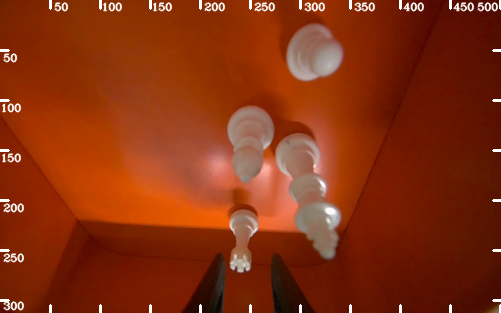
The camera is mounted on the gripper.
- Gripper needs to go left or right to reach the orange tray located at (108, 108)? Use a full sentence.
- Relative to the gripper, the orange tray located at (108, 108) is on the left.
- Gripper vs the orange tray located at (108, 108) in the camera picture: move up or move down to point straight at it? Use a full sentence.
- For the fingers to point right at the orange tray located at (108, 108), the wrist-cam view says move up.
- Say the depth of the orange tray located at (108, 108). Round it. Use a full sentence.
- The orange tray located at (108, 108) has a depth from the camera of 3 in.
